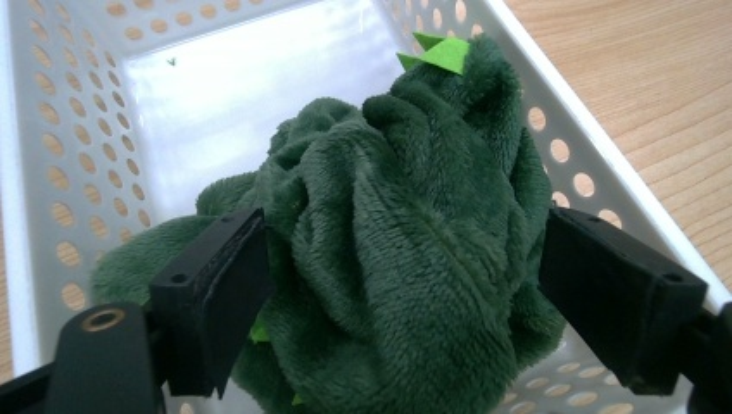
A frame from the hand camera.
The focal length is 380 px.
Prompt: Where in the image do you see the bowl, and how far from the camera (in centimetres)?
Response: no bowl in view

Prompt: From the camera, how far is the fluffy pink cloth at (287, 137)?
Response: not found

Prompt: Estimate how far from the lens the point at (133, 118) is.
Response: 19.8 centimeters

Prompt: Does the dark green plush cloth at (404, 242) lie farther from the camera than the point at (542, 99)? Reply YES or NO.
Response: NO

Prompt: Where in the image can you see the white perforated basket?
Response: (52, 128)

